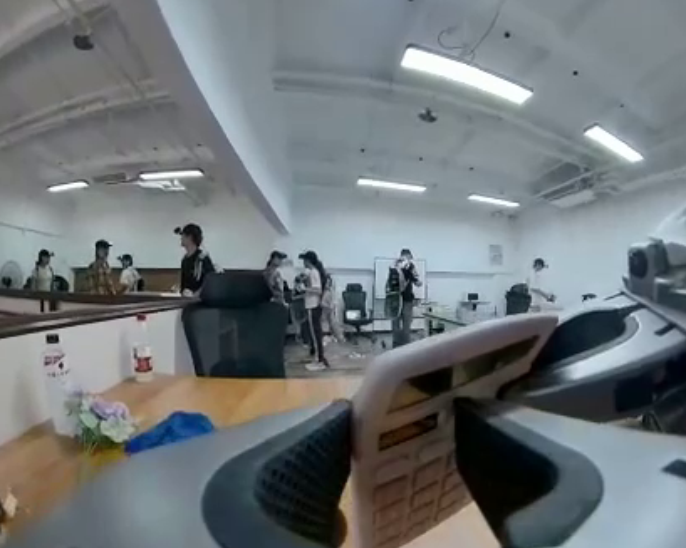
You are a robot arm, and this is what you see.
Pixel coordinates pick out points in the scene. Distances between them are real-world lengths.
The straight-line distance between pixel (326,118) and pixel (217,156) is one hundred ninety-seven centimetres.
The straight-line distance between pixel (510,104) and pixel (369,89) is one hundred eighty-nine centimetres.
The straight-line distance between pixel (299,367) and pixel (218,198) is three hundred seventy-six centimetres.
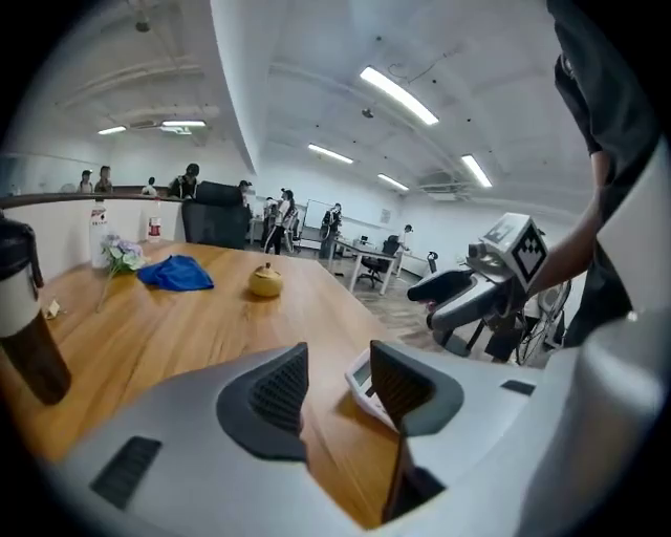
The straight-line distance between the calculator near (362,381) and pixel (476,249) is twenty-six centimetres.
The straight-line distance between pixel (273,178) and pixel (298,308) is four hundred ninety-five centimetres.
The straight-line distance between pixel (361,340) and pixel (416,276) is five hundred thirty-one centimetres.
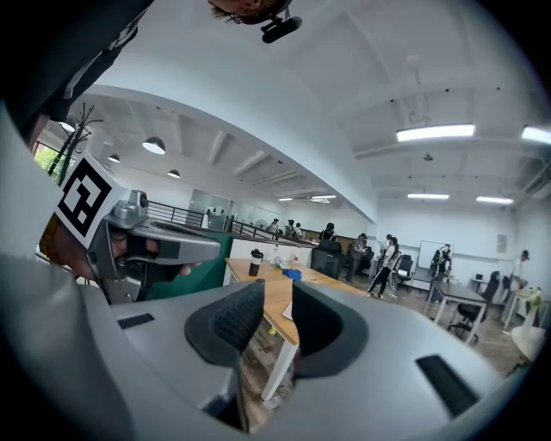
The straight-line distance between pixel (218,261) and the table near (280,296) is seventy-eight centimetres.
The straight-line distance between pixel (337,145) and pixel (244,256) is two hundred seventy-three centimetres.
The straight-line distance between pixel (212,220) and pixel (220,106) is six hundred twenty-four centimetres.
